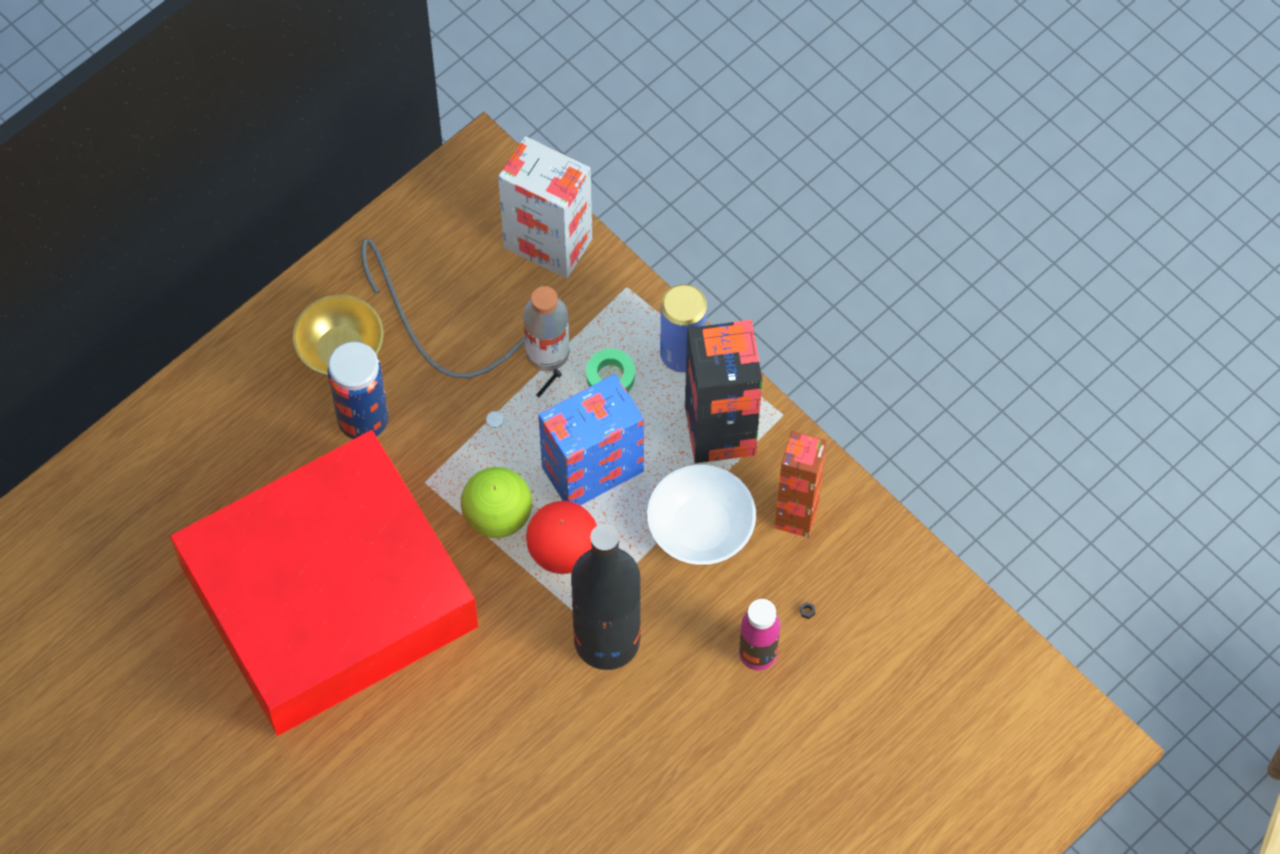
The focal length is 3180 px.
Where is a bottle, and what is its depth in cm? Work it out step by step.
Position in the image: (606, 602)
Edge pixels: (572, 597), (640, 597)
Apparent size = 640 − 572 = 68 px
Real size ≈ 7.4 cm
Depth = focal length × real size ÷ apparent size = 3180 × 7.4 ÷ 68 = 346.1 cm
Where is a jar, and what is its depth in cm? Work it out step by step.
Position in the image: (357, 390)
Edge pixels: (332, 394), (383, 385)
Apparent size = √((383 − 332)² + (394 − 385)²) = 52 px
Real size ≈ 5.9 cm
Depth = focal length × real size ÷ apparent size = 3180 × 5.9 ÷ 52 = 360.8 cm
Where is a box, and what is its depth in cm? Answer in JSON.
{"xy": [722, 391], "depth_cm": 356.0}
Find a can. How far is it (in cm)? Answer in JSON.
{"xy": [676, 321], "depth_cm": 366.1}
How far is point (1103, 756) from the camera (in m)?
3.581
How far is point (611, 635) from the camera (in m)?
3.525
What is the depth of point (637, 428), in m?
3.605
